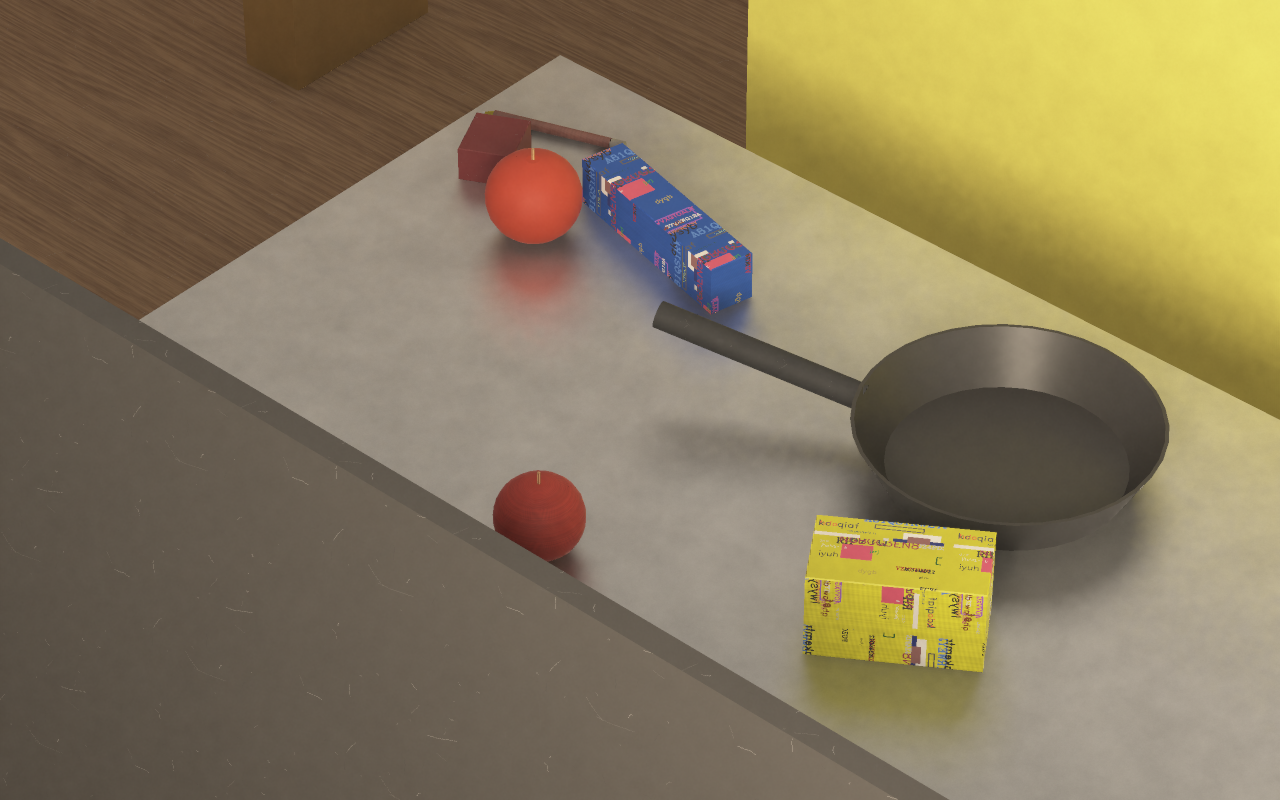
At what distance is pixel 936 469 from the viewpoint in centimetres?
320.1

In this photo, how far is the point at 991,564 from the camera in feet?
9.875

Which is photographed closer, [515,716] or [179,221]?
[515,716]

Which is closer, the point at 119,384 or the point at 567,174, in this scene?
the point at 119,384

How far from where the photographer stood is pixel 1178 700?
3.007 m

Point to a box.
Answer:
(667,228)

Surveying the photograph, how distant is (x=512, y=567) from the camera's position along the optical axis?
104.34 inches

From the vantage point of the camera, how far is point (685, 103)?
4732 millimetres

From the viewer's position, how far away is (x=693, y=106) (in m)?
4.728

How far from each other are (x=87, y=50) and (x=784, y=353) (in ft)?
5.872

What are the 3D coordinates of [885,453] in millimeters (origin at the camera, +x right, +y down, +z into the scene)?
(187, 41, 3215)

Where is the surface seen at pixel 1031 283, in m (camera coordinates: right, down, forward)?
(0.350, -0.104, 3.776)

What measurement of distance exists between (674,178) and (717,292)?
18.5cm

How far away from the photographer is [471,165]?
3.486m

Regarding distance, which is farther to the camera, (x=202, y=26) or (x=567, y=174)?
(x=202, y=26)

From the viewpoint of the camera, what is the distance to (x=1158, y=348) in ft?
12.154

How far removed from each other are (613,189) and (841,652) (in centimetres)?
54.4

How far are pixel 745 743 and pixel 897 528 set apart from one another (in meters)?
0.502

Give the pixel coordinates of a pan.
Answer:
(984, 424)
